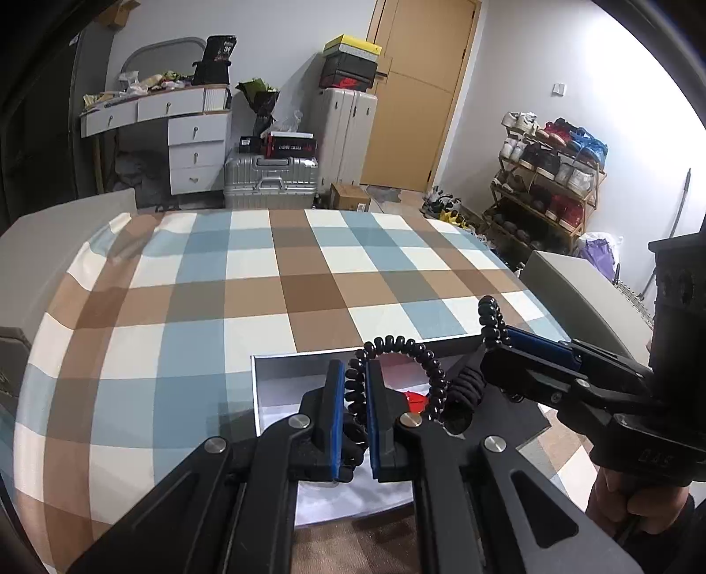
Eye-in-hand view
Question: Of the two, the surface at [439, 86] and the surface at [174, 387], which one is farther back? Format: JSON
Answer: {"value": "surface at [439, 86]"}

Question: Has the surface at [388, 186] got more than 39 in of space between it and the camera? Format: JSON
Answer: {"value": true}

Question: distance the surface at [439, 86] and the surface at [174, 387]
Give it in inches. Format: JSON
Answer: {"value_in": 99.2}

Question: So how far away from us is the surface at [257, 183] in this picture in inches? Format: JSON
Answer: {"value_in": 46.5}

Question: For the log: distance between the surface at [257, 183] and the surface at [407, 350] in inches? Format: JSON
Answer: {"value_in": 51.3}

